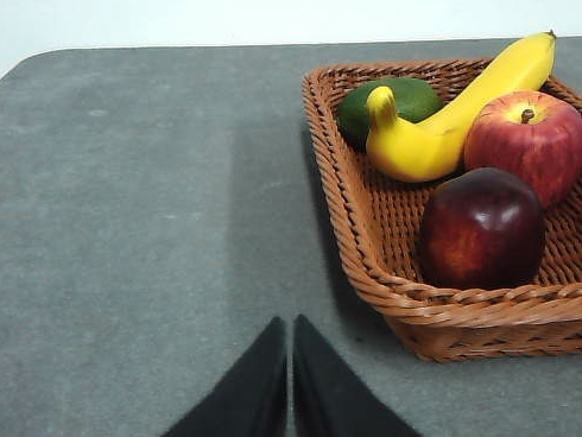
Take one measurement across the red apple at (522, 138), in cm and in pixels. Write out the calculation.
Physical size ≈ 6.7 cm
Edge pixels: (477, 116), (581, 168)
Size in the image = √((581 - 477)² + (168 - 116)²) = 116 px
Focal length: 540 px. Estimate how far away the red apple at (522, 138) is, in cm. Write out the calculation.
Depth = focal length × physical size / size in the image = 540 × 6.7 / 116 = 31.2 cm
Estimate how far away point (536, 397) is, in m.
0.246
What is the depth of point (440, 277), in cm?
28.6
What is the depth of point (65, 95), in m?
0.559
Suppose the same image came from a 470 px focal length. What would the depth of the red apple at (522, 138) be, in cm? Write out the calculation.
Depth = focal length × physical size / size in the image = 470 × 6.7 / 116 = 27.1 cm
